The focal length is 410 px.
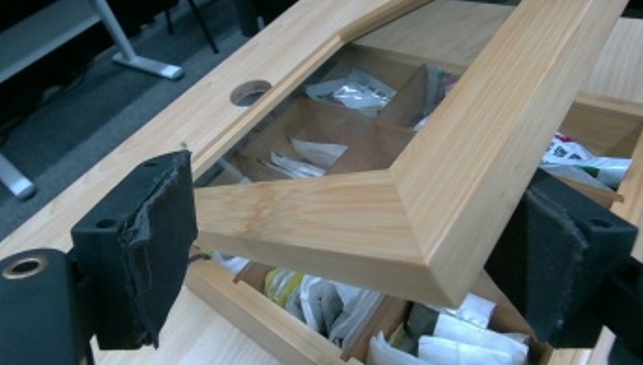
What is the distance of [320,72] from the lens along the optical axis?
1.074ft

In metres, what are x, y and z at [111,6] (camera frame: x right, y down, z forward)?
(-1.071, -0.894, 2.001)

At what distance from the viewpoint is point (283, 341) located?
19.1cm

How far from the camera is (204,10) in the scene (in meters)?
2.23

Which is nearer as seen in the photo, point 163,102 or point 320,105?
point 320,105

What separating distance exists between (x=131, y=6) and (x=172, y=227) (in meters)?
2.42

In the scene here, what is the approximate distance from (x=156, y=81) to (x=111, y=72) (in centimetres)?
33.9

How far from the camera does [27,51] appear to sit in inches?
64.24

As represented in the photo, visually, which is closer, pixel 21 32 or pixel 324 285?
pixel 324 285

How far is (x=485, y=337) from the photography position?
19.1 centimetres

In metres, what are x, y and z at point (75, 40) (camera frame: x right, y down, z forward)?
(-1.246, -0.720, 1.981)

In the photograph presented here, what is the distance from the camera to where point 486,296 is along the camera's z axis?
20.3 centimetres

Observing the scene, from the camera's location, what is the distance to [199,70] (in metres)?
1.81

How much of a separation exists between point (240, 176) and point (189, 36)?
2037 millimetres

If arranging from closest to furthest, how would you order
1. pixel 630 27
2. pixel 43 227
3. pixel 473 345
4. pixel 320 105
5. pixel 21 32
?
pixel 473 345 < pixel 320 105 < pixel 43 227 < pixel 630 27 < pixel 21 32

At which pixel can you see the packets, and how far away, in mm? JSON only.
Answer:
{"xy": [457, 360], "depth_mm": 187}

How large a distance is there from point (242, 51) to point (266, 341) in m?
0.41

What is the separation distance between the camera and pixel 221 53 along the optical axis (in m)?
1.87
